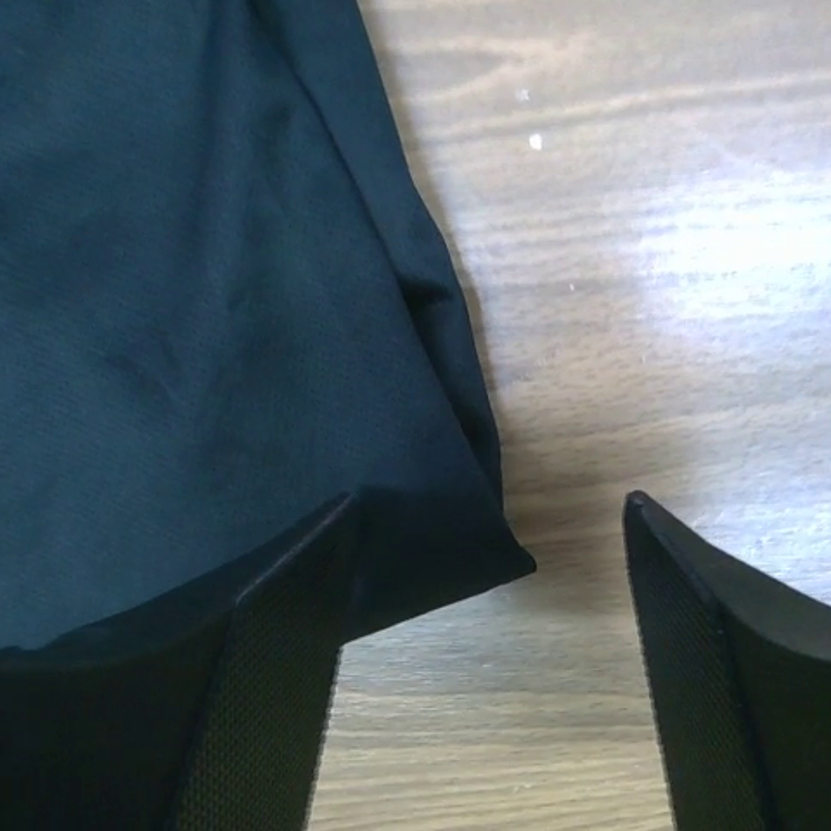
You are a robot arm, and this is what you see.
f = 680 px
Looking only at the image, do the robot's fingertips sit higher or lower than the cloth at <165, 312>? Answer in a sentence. In the image, the robot's fingertips appear lower than the cloth at <165, 312>.
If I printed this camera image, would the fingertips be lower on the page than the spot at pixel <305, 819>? No.
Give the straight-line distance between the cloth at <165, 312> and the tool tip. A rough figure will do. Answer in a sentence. The straight-line distance between the gripper tips and the cloth at <165, 312> is 0.09 m.
